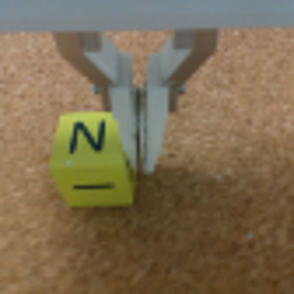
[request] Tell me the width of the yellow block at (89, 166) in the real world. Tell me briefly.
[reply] Measured across, the yellow block at (89, 166) comes to 32 millimetres.
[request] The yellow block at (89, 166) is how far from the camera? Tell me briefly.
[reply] The depth of the yellow block at (89, 166) is 156 millimetres.
